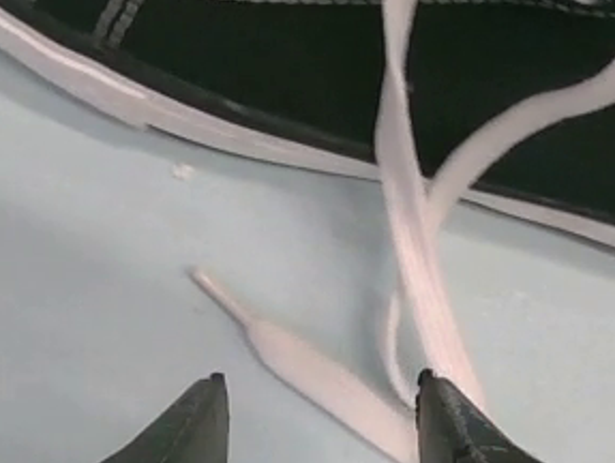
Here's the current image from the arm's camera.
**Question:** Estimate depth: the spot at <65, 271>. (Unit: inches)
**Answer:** 7.9 in

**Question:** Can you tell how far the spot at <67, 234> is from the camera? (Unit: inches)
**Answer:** 7.9 in

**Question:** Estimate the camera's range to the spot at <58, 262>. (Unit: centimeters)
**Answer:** 20.1 cm

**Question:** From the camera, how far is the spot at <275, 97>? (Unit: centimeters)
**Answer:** 17.9 cm

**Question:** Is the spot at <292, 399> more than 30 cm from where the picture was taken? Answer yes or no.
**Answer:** No

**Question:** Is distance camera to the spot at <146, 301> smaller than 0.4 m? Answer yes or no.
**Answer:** Yes

